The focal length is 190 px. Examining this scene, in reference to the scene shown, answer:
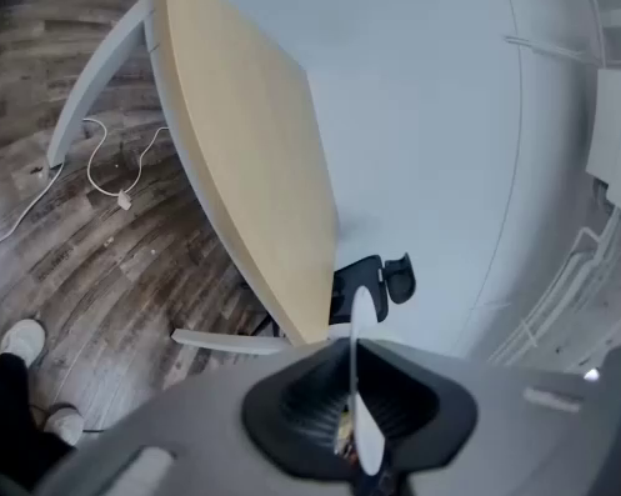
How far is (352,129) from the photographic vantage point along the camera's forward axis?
0.97 meters

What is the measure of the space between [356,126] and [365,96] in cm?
17.8

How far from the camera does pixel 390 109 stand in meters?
0.87

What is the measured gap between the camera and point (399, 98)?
2.700 feet

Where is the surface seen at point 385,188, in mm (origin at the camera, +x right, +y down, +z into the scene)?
(489, -404, 1151)

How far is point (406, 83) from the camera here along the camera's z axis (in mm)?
765

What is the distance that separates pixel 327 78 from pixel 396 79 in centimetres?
38.2

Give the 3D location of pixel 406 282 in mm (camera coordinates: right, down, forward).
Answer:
(561, 209, 1005)

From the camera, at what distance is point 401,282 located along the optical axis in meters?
1.01

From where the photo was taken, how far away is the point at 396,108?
86.0 centimetres

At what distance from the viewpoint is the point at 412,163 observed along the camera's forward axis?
1027mm

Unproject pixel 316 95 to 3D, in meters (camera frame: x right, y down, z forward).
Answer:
(0.007, -0.843, 0.882)

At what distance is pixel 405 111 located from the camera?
862 millimetres

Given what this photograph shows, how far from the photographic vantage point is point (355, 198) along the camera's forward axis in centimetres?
122.2
